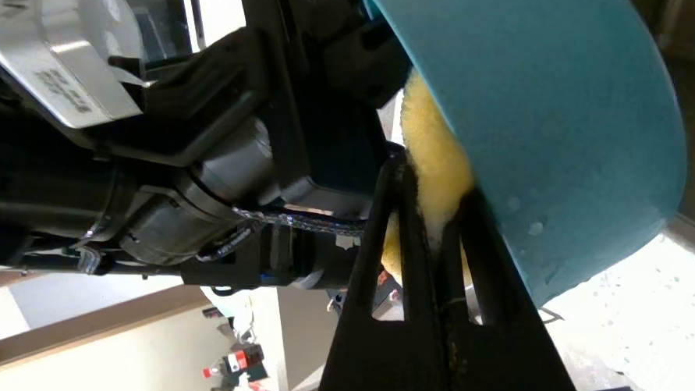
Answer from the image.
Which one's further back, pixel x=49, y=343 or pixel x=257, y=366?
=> pixel x=49, y=343
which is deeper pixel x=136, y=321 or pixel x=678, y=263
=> pixel x=136, y=321
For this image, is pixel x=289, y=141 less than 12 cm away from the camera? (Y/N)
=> N
